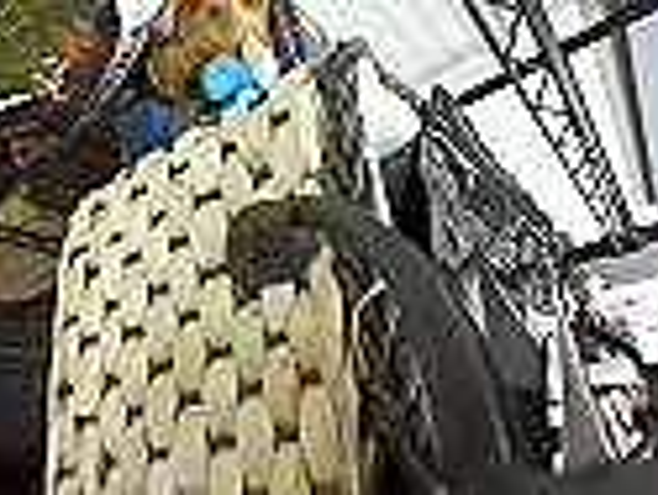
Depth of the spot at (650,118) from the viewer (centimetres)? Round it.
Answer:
90cm
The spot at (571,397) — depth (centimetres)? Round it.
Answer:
39cm
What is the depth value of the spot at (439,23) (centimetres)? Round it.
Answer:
77cm
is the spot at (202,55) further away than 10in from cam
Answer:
yes
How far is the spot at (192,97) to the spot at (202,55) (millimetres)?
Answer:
45mm
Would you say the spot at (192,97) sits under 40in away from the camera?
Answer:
yes
